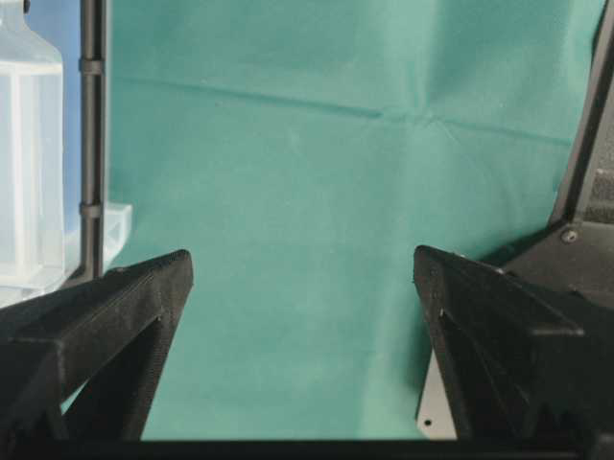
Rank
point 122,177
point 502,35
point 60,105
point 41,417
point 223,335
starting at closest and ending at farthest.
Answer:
1. point 41,417
2. point 60,105
3. point 502,35
4. point 122,177
5. point 223,335

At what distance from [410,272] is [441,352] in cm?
24.9

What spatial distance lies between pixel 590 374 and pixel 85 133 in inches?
8.71

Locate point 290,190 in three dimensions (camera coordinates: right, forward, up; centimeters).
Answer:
(-0.8, 36.9, 2.9)

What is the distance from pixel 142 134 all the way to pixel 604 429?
0.321 meters

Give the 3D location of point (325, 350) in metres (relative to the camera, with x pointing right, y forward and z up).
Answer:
(0.015, 0.406, -0.073)

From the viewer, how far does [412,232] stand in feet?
1.235

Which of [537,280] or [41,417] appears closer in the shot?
[41,417]

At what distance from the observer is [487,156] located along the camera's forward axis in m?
0.359

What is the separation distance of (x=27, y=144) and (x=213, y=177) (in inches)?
6.90

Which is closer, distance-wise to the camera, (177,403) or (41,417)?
(41,417)

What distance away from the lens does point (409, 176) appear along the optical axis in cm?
36.5

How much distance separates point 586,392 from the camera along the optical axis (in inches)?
3.11

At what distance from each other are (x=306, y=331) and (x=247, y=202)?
9.3cm

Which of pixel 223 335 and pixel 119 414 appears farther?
pixel 223 335

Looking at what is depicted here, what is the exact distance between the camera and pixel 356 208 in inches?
14.65

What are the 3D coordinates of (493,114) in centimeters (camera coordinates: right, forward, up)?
(10.7, 35.0, 7.0)

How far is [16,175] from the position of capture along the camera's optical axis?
196 mm

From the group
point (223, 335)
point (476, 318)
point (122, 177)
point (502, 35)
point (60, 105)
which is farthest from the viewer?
point (223, 335)

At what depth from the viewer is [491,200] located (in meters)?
0.368

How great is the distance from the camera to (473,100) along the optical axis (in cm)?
34.8

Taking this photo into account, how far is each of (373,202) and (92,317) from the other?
0.280m

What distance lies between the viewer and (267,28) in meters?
0.337
